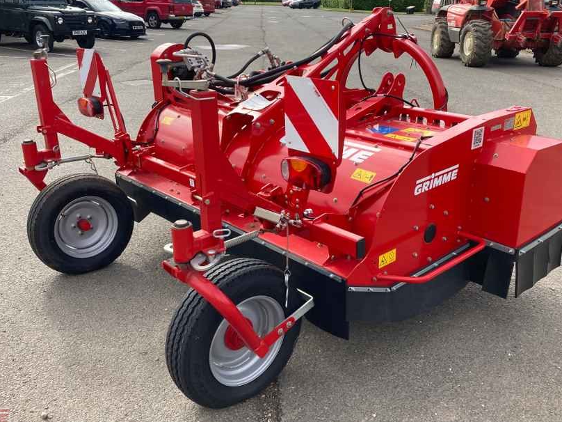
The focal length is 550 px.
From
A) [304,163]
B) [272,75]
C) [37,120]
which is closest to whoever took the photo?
[304,163]

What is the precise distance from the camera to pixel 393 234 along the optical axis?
2727 mm

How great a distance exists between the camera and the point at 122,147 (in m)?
3.93

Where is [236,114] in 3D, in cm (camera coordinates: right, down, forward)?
(-29, -63, 355)

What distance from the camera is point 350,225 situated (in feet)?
9.41

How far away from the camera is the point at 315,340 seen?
3050 mm

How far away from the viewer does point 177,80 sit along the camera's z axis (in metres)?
2.68

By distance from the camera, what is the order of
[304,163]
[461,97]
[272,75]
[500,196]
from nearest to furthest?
[304,163]
[500,196]
[272,75]
[461,97]

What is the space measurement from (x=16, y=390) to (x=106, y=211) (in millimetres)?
1445

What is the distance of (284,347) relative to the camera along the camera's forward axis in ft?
8.70

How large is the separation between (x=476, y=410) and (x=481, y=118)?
1522 mm

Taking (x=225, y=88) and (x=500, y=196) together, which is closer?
(x=500, y=196)

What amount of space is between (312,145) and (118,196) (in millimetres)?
1871

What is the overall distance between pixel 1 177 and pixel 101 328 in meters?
3.13

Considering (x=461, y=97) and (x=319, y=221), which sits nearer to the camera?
(x=319, y=221)

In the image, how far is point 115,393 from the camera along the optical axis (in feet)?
8.64

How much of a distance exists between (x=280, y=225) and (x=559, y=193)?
1.67 m

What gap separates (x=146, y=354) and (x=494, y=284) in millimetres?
1951

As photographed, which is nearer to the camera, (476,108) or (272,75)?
(272,75)

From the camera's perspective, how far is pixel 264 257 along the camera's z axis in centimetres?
303

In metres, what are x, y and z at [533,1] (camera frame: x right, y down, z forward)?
(5.56, -4.60, 12.14)

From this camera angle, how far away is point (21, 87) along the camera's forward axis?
1022cm

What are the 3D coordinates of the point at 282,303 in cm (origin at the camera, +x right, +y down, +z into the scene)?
(0, 43, 256)
